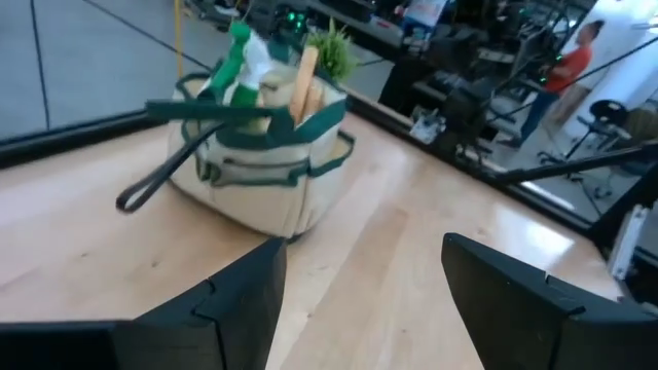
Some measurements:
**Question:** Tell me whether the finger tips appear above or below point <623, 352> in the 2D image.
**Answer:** In the 2D image, the finger tips are above point <623, 352>.

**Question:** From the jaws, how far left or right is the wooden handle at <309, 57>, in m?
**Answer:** It's 0.035m left.

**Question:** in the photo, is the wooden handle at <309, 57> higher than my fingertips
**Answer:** Yes.

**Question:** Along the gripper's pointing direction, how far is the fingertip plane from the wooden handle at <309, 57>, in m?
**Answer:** Estimated 0.298m.

